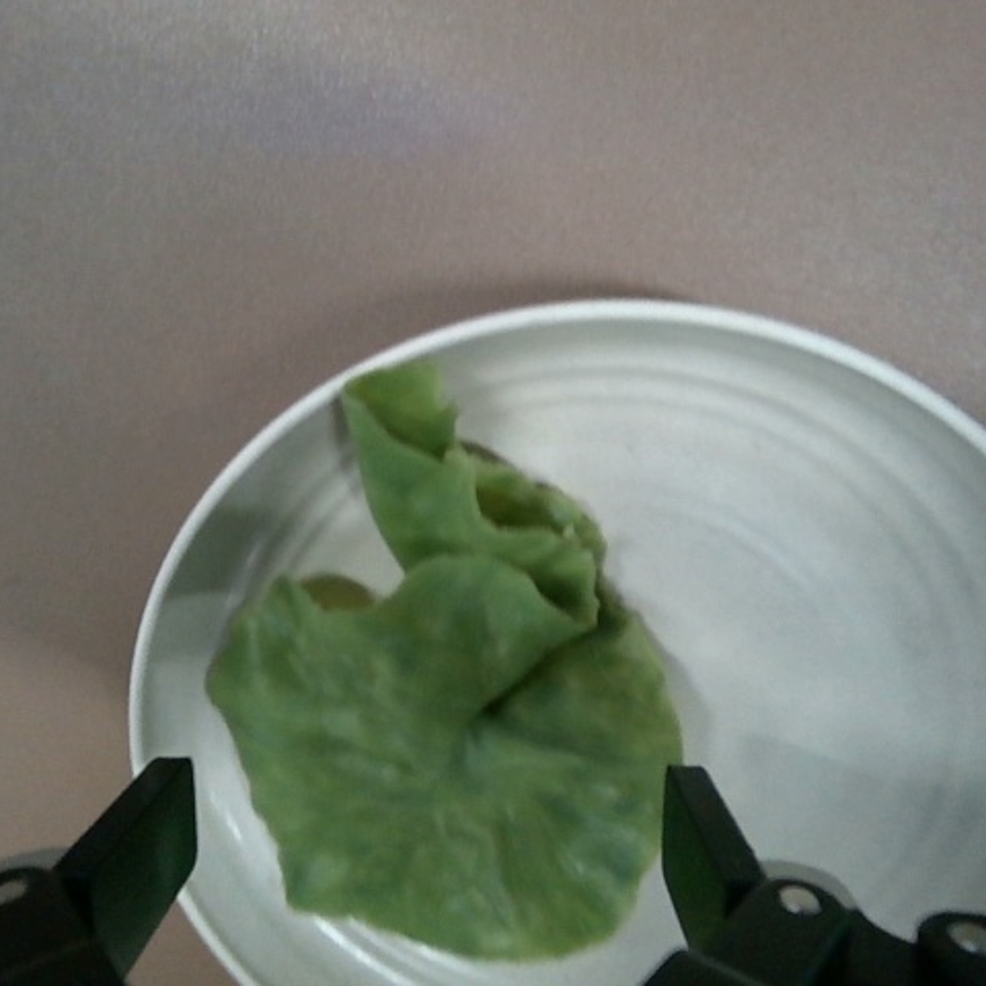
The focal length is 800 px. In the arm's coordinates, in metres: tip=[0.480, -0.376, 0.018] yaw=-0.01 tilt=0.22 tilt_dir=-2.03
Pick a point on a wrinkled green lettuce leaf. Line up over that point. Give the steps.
Wrinkled green lettuce leaf: at (459, 740)
Where the gripper would land: (437, 777)
Offset right in the image: about 0.006 m
Offset up in the image: about 0.010 m
Image right, in the arm's axes = (cos(yaw), sin(yaw)) = (cos(-0.01), sin(-0.01)) = (1.000, -0.010)
Image up, in the arm's axes = (-sin(yaw), cos(yaw)) = (0.010, 1.000)
Move = offset right * image right + offset up * image up = 0.006 * (1.000, -0.010) + 0.010 * (0.010, 1.000) = (0.006, 0.010) m
Goal = tip + move = (0.480, -0.376) + (0.006, 0.010) = (0.486, -0.366) m
Distance to move = sqrt(0.006^2 + 0.010^2) = 0.012 m
Lined up before the move (within 0.02 m)? 0.012 < 0.02, so yes
